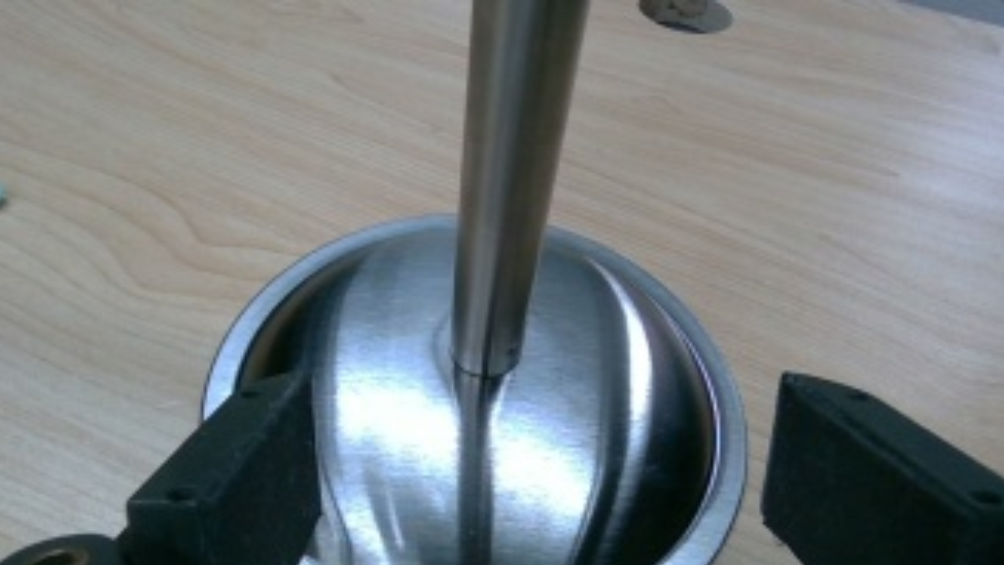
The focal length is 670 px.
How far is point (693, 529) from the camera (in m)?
0.162
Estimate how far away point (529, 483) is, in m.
0.163
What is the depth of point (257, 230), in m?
0.222
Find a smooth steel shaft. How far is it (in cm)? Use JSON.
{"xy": [511, 233], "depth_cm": 13.4}
